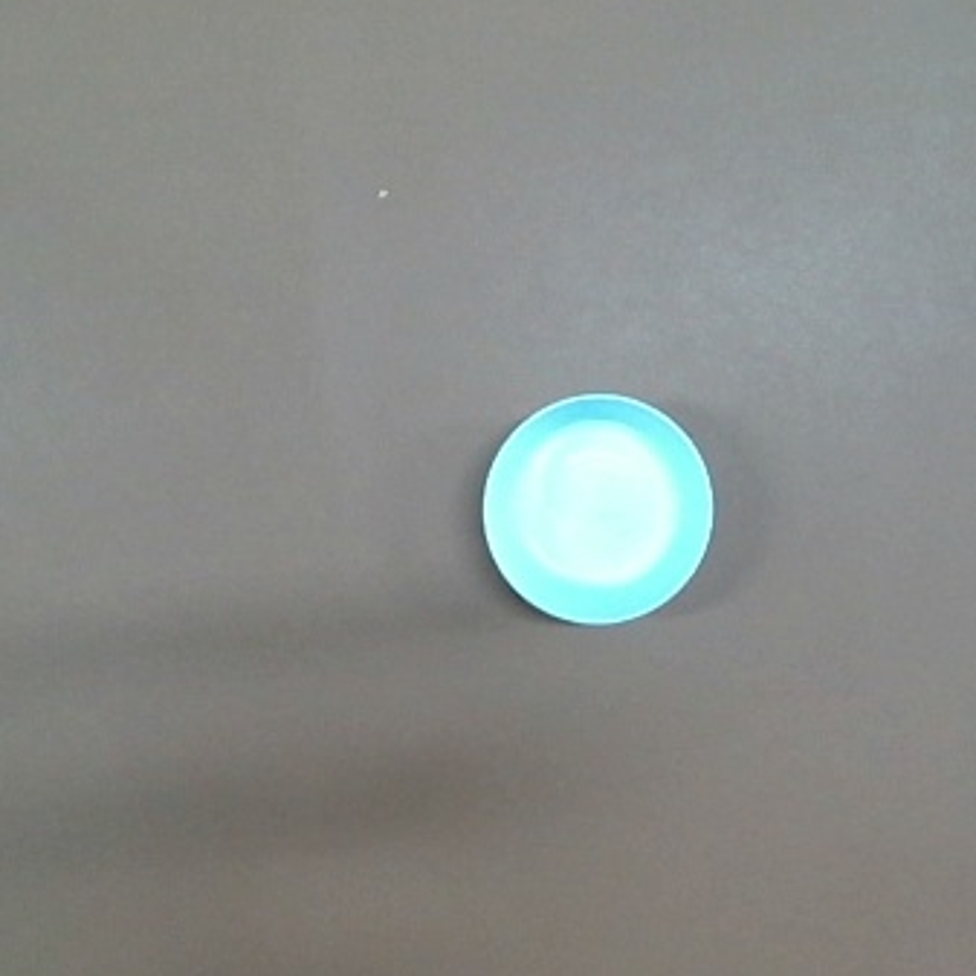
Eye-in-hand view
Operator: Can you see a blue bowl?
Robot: yes
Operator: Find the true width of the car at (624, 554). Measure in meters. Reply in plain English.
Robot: I can't find the car in this picture.
